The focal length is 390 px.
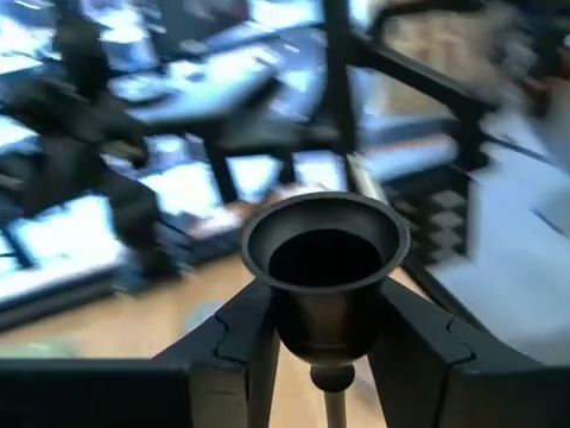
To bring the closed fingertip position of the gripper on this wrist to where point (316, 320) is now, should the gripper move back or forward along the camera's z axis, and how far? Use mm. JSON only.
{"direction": "back", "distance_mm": 29}

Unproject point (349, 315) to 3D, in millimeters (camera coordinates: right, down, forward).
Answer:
(13, 21, 80)

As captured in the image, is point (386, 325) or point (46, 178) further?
point (46, 178)

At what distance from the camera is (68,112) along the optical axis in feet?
1.198

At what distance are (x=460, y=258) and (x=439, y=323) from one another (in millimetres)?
807

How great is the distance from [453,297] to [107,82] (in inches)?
19.13

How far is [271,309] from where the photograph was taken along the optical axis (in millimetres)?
80

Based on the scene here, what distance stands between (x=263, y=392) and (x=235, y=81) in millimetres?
1020

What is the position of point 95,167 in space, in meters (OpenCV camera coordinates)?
(-0.184, -0.045, 0.371)

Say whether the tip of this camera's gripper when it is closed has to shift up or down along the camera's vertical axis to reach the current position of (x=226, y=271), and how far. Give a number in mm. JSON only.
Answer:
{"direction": "down", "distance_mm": 76}

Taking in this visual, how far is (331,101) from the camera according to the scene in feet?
1.903

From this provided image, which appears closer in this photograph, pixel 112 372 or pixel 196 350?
pixel 112 372

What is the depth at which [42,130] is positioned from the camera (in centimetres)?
36.8

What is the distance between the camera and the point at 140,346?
1.739 ft

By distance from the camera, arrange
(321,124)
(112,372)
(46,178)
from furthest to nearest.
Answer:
(321,124), (46,178), (112,372)

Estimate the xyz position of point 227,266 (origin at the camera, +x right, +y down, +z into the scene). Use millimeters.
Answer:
(-97, 89, 647)

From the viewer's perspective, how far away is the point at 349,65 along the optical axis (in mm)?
544

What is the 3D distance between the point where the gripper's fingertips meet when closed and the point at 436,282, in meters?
0.456

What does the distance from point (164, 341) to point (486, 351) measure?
1.739 ft

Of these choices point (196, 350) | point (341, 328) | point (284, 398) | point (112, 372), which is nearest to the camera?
point (112, 372)

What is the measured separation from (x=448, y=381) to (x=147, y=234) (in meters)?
0.593

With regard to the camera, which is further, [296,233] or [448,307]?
[448,307]

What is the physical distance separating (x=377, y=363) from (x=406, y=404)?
0.017m

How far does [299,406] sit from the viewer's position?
1.340ft

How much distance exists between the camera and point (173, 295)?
2.002ft

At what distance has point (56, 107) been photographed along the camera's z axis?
360 mm

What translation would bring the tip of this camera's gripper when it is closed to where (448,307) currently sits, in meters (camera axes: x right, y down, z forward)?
(0.193, 0.096, 0.366)
